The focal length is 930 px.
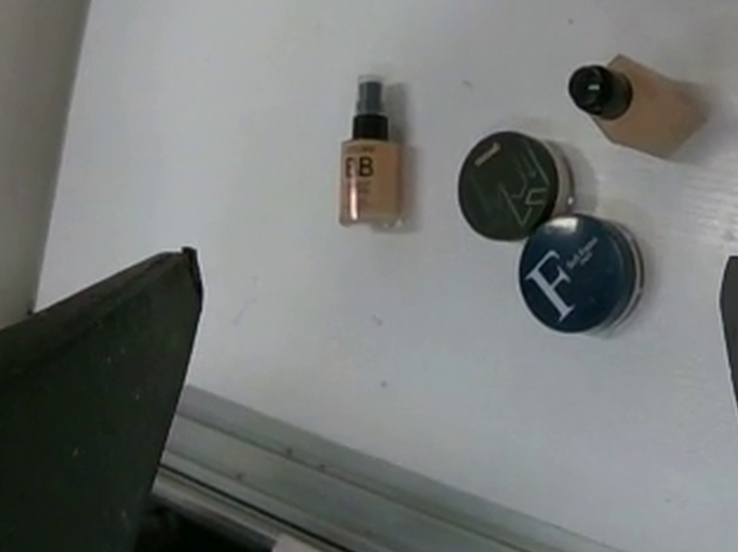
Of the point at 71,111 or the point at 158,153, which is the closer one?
the point at 158,153

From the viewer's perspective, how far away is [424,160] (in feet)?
1.90

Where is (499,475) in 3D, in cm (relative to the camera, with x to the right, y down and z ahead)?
(7.5, 11.3, 53.7)

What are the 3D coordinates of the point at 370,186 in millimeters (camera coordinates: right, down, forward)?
(1, -55, 569)

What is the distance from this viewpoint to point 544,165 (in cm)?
49.3

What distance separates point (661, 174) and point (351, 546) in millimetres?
311

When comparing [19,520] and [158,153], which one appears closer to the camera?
[19,520]

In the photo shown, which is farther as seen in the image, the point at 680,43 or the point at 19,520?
the point at 680,43

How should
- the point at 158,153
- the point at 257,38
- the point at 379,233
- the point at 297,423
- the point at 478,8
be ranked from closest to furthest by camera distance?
the point at 478,8, the point at 379,233, the point at 297,423, the point at 257,38, the point at 158,153

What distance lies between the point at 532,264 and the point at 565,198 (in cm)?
4.2

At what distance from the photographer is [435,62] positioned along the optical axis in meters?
0.58

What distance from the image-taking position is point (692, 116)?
0.45 m

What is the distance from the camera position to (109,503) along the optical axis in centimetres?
12.8

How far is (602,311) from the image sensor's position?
1.548 feet

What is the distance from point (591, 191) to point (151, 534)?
40.3 cm

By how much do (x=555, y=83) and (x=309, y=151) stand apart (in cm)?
20.0

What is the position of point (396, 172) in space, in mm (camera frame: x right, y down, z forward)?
(17, -65, 580)

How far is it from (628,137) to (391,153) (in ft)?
0.60

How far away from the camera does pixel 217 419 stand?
70.3cm

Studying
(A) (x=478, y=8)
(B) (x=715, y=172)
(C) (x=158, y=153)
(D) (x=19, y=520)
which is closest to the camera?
(D) (x=19, y=520)

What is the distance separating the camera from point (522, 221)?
501 millimetres

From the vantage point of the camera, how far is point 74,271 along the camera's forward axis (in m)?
0.83

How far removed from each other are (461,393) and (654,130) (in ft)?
0.67
